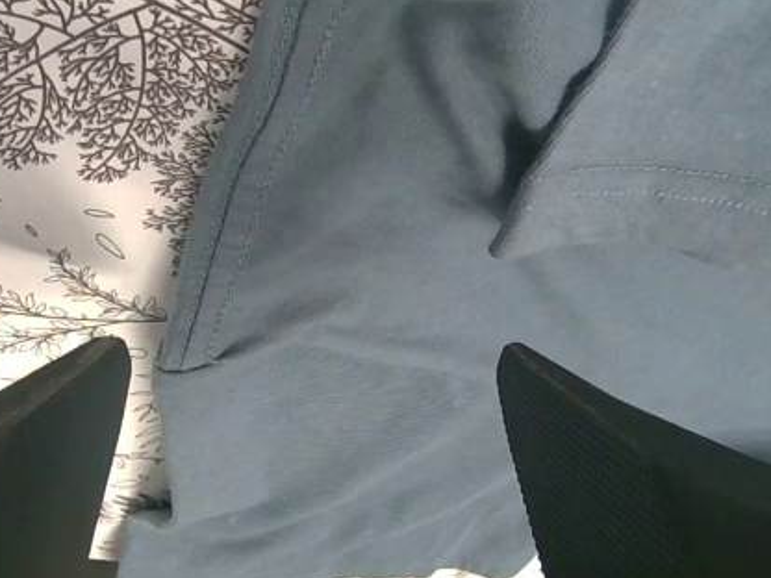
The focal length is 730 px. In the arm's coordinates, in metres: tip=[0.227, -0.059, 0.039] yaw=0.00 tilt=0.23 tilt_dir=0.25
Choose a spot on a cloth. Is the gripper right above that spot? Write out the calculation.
Cloth: at (442, 41)
Going straight down, the gripper lands at: (283, 268)
Gap right in the image ~ 0.030 m
Gap up in the image ~ 0.055 m
Image right, in the arm's axes = (cos(yaw), sin(yaw)) = (cos(0.00), sin(0.00)) = (1.000, 0.000)
Image up, in the arm's axes = (-sin(yaw), cos(yaw)) = (0.000, 1.000)
Move = gap right * image right + gap up * image up = 0.030 * (1.000, 0.000) + 0.055 * (0.000, 1.000) = (0.030, 0.055) m
Target = tip + move = (0.227, -0.059) + (0.030, 0.055) = (0.257, -0.004) m
Distance to move = sqrt(0.030**2 + 0.055**2) = 0.063 m
Lined up (within 0.02 m)? 0.063 >= 0.02, so no
